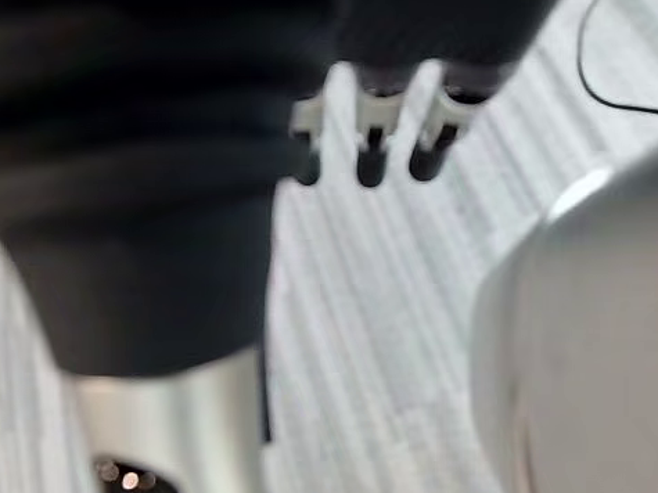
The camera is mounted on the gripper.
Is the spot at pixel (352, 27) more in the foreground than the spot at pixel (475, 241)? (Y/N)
Y
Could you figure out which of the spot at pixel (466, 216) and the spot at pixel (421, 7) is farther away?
Probably the spot at pixel (466, 216).
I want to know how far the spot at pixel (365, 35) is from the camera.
Its depth is about 6.8cm.
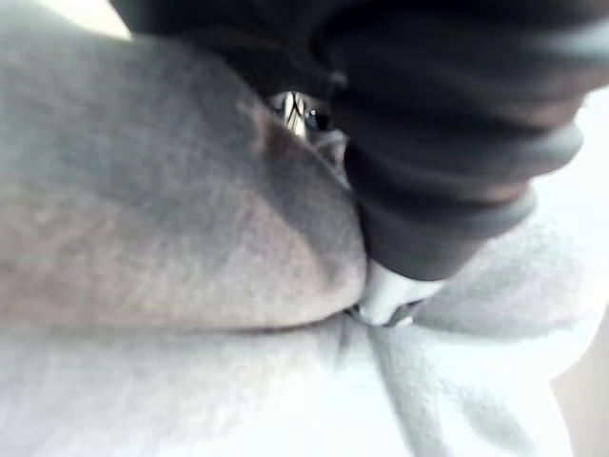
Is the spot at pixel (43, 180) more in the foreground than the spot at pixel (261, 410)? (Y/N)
Y
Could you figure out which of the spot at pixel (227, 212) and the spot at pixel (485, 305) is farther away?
Probably the spot at pixel (485, 305).
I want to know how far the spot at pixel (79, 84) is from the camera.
Its depth is about 5.2cm.
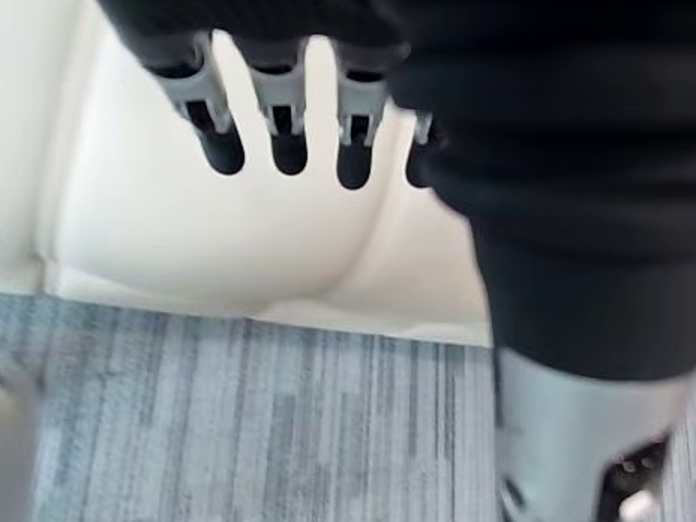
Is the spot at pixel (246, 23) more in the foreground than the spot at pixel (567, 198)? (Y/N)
N
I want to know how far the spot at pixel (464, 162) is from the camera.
Its depth is about 5.4cm.
